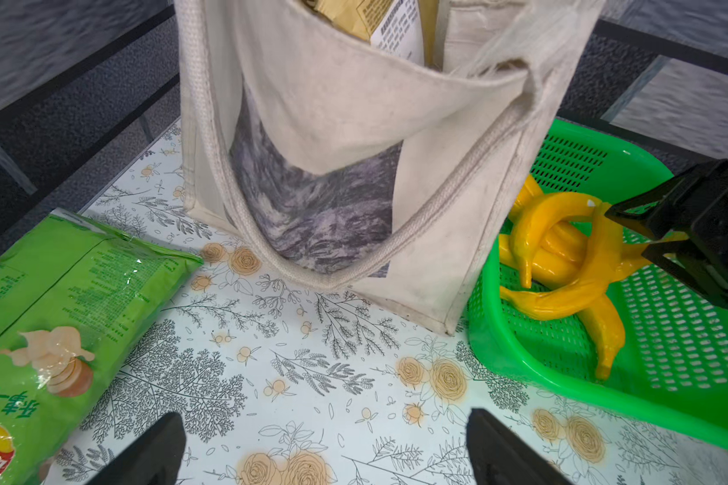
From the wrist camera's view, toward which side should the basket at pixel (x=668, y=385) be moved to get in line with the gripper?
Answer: left
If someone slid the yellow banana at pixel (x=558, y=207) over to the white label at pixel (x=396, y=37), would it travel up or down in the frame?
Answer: up
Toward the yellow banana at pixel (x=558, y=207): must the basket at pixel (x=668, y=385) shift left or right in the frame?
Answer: left
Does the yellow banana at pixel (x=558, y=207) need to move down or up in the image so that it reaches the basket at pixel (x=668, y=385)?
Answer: down
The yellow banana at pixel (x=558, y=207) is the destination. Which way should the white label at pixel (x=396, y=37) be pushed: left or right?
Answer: right
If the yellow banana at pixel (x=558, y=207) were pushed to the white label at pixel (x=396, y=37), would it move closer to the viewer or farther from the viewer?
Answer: closer
